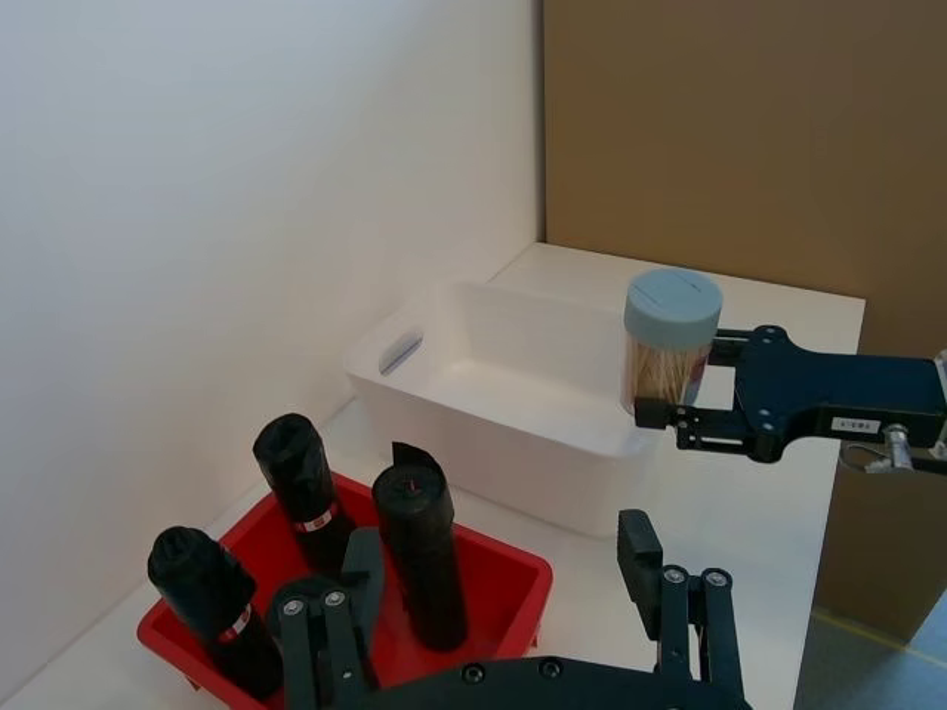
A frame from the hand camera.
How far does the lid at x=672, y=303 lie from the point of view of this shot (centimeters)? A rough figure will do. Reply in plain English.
In camera coordinates, the lid at x=672, y=303 has a depth of 31 cm.
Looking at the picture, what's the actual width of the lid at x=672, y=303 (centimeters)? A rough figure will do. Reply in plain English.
The physical width of the lid at x=672, y=303 comes out to 5 cm.
